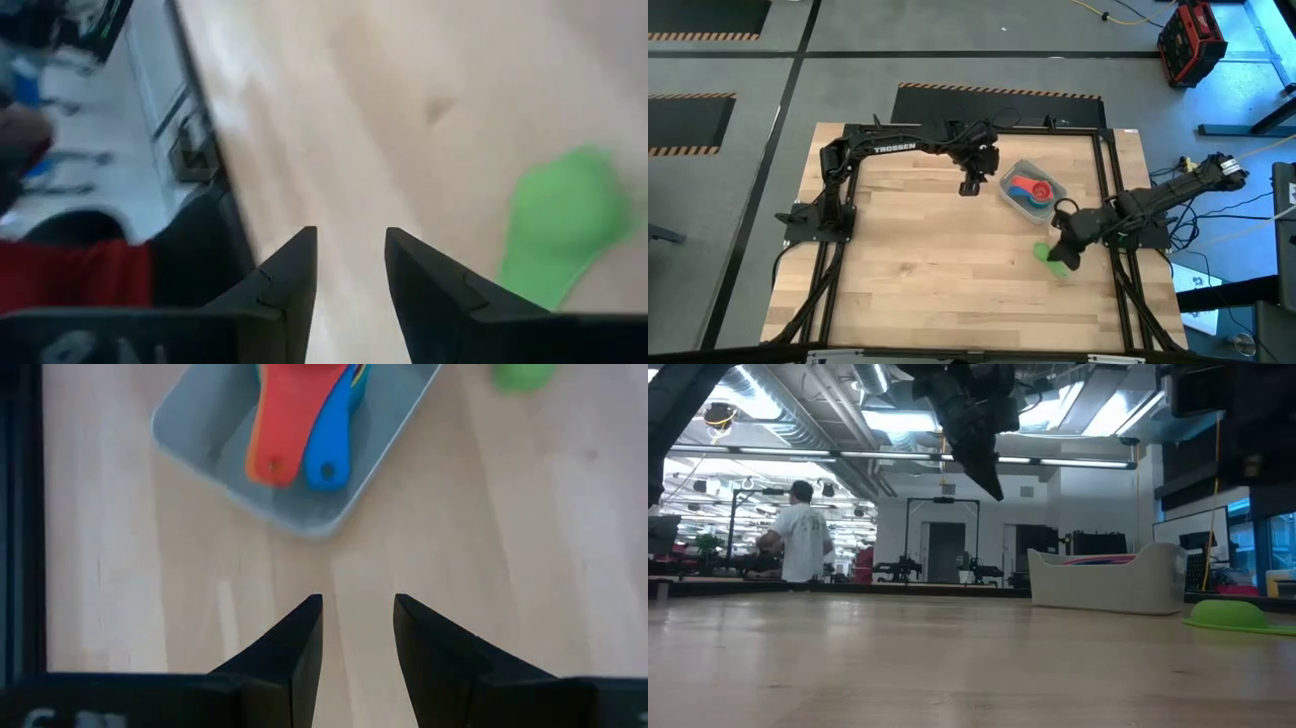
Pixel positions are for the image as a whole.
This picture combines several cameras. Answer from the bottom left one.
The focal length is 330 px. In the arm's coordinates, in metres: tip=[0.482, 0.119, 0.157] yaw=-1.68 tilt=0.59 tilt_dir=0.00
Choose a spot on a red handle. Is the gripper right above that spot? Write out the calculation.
Red handle: at (275, 425)
Where the gripper would land: (355, 619)
Error right in the picture ≈ -0.050 m
Error up in the picture ≈ 0.123 m
Picture right, in the arm's axes = (cos(yaw), sin(yaw)) = (cos(-1.68), sin(-1.68)) = (-0.109, -0.994)
Picture up, in the arm's axes = (-sin(yaw), cos(yaw)) = (0.994, -0.109)
Move = error right × picture right + error up × picture up = -0.050 × (-0.109, -0.994) + 0.123 × (0.994, -0.109) = (0.128, 0.036) m
New position = tip + move = (0.482, 0.119) + (0.128, 0.036) = (0.610, 0.155) m
Distance to move = √(0.128² + 0.036²) = 0.133 m
Lined up (within 0.02 m)? 0.133 ≥ 0.02, so no
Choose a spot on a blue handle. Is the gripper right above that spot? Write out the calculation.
Blue handle: at (329, 439)
Where the gripper would land: (355, 619)
Error right in the picture ≈ -0.015 m
Error up in the picture ≈ 0.115 m
Picture right, in the arm's axes = (cos(yaw), sin(yaw)) = (cos(-1.68), sin(-1.68)) = (-0.109, -0.994)
Picture up, in the arm's axes = (-sin(yaw), cos(yaw)) = (0.994, -0.109)
Move = error right × picture right + error up × picture up = -0.015 × (-0.109, -0.994) + 0.115 × (0.994, -0.109) = (0.116, 0.002) m
New position = tip + move = (0.482, 0.119) + (0.116, 0.002) = (0.598, 0.121) m
Distance to move = √(0.116² + 0.002²) = 0.116 m
Lined up (within 0.02 m)? 0.116 ≥ 0.02, so no
